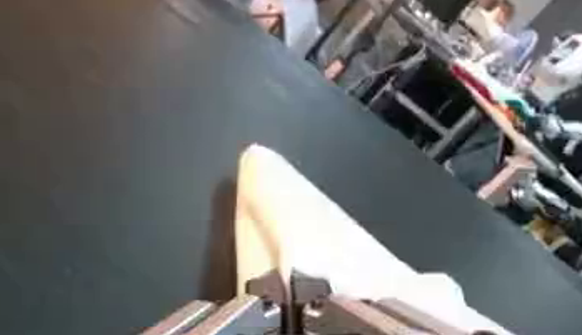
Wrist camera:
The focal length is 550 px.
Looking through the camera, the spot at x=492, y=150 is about 3385 mm away.
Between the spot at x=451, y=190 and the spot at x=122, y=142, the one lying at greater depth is the spot at x=451, y=190.
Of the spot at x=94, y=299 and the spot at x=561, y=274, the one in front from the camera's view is the spot at x=94, y=299.
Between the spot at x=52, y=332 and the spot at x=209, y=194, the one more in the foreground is the spot at x=52, y=332.
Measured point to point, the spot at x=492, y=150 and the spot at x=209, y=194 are 3355 mm apart.
